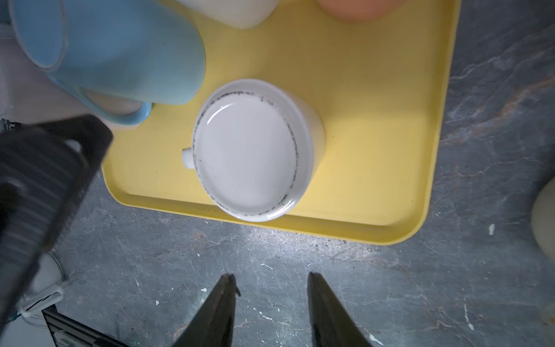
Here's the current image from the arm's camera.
Query: Verify: the surface at (x=216, y=268) has smaller depth from the camera than the surface at (x=57, y=315).
Result: yes
Query: Which is closer to the camera if you compare the surface at (x=191, y=230) and the surface at (x=76, y=24)? Tell me briefly.
Result: The surface at (x=76, y=24) is the nearer one.
Query: Depth of the surface at (x=429, y=71) from the viewer? Tell me briefly.
Result: 14.1cm from the camera.
